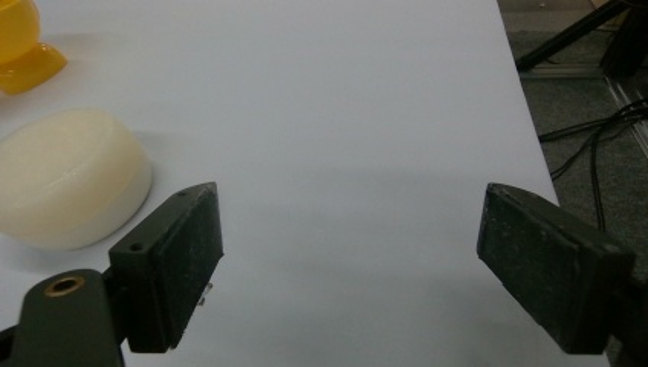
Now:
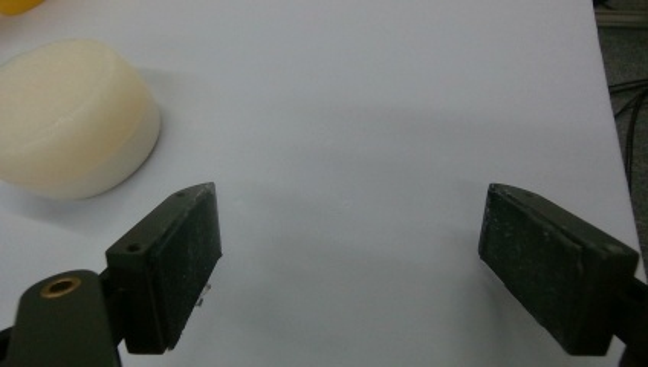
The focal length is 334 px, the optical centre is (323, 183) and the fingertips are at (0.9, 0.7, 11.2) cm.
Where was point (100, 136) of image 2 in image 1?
[98, 187]
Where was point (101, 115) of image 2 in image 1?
[100, 169]
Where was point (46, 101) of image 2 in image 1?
[52, 160]
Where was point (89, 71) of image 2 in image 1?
[91, 132]
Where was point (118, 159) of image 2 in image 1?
[113, 209]
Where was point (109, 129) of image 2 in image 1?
[106, 181]
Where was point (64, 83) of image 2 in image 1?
[69, 144]
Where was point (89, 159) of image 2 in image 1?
[87, 209]
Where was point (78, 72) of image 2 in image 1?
[81, 134]
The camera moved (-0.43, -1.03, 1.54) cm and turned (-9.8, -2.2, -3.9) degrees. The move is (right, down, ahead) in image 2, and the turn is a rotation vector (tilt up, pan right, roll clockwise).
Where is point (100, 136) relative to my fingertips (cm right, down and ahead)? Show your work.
In image 1: (98, 187)
Lens distortion: small
Corrected for the turn = (98, 187) rotated by (9.8, 2.2, 3.9) degrees = (115, 115)
Shift in y = 115 - 136 = -21 px
Pixels from centre = 115 - 183 = -68 px
Depth = (focal length * move down - pixels from centre * move ahead) / shift = (334 * (-1.03) - (-68) * 1.54) / (-21) = (-344.02 - (-104.72)) / (-21) = -239.3 / (-21) = 11.4 cm
Right of the camera = (x - centre x) * depth / focal length = (100 - 323) * 11.4 / 334 = -7.6 cm
Down from the camera = (y - centre y) * depth / focal length = (136 - 183) * 11.4 / 334 = -1.6 cm
Offset = (right, down, depth) - fingertips = (-7.6, -1.6, 11.4) - (0.9, 0.7, 11.2) = (-8.5, -2.3, 0.2) cm
Would closing now pinch that exact spot? no
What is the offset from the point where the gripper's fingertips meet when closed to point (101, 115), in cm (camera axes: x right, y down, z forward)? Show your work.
In image 1: (100, 169)
Lens distortion: small
Corrected for the turn = (100, 169) rotated by (9.8, 2.2, 3.9) degrees = (116, 97)
Shift in y = 97 - 115 = -18 px
Pixels from centre = 97 - 183 = -86 px
Depth = (focal length * move down - pixels from centre * move ahead) / shift = (334 * (-1.03) - (-86) * 1.54) / (-18) = (-344.02 - (-132.44)) / (-18) = -211.58 / (-18) = 11.8 cm
Right of the camera = (x - centre x) * depth / focal length = (101 - 323) * 11.8 / 334 = -7.8 cm
Down from the camera = (y - centre y) * depth / focal length = (115 - 183) * 11.8 / 334 = -2.4 cm
Offset = (right, down, depth) - fingertips = (-7.8, -2.4, 11.8) - (0.9, 0.7, 11.2) = (-8.7, -3.1, 0.6) cm
Would closing now pinch that exact spot? no
